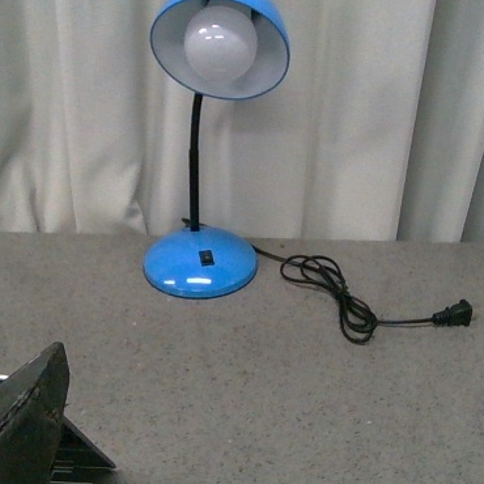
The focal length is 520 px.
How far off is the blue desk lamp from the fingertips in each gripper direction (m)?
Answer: 0.018 m left, 0.004 m up, 0.355 m forward
